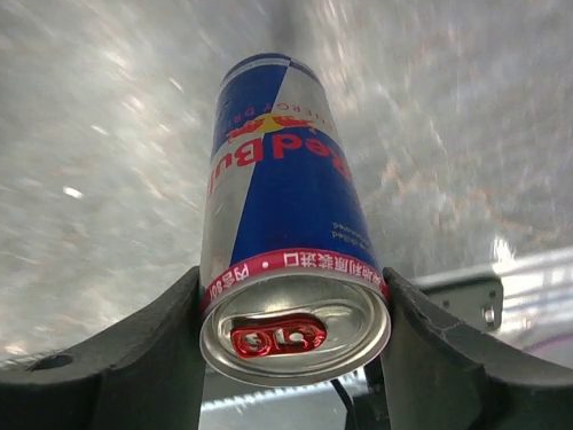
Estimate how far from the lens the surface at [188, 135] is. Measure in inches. roughly 11.7 inches
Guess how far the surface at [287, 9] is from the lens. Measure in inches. roughly 10.0 inches
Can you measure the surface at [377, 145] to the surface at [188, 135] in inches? roughly 5.0 inches
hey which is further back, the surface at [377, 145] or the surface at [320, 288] the surface at [377, 145]
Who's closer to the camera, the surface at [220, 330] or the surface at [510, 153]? the surface at [220, 330]
